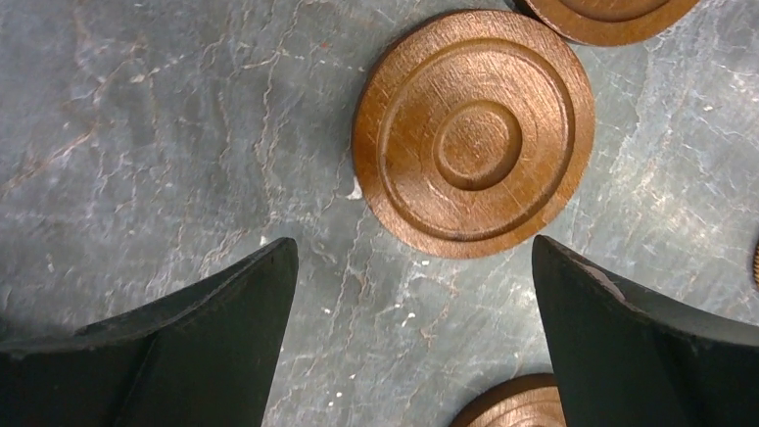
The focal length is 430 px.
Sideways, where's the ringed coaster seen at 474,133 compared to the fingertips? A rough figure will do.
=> About 3 cm to the right.
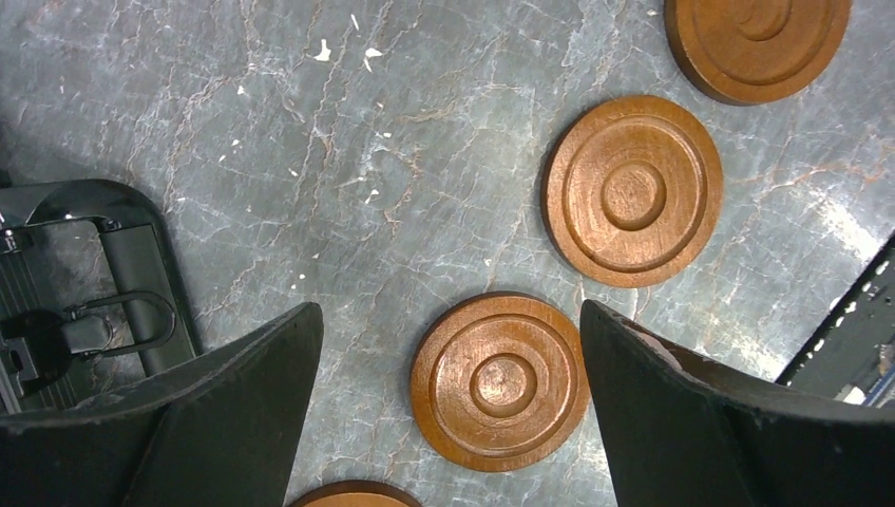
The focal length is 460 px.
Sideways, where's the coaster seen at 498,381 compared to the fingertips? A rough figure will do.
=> About 3 cm to the right.
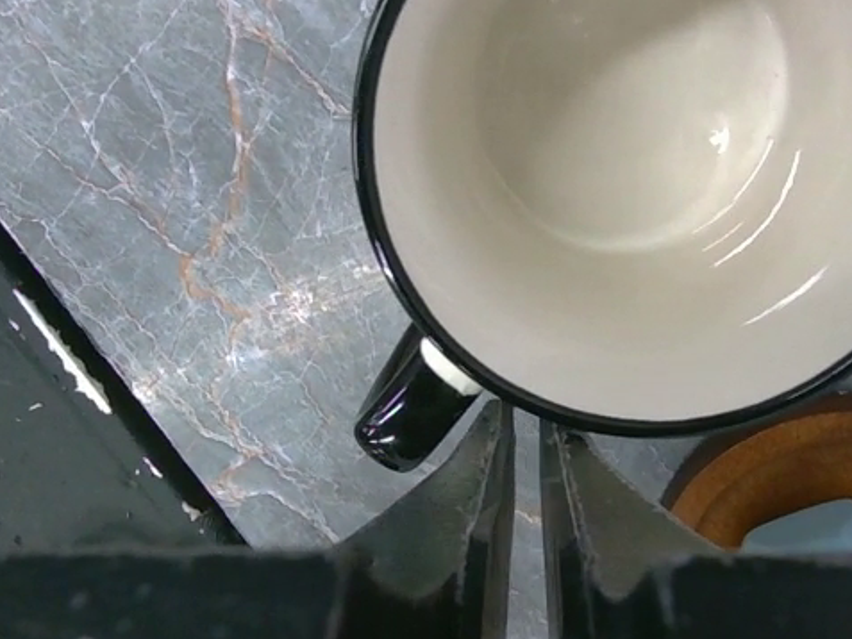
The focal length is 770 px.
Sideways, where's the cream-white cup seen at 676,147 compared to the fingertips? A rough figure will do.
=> About 4 cm to the right.
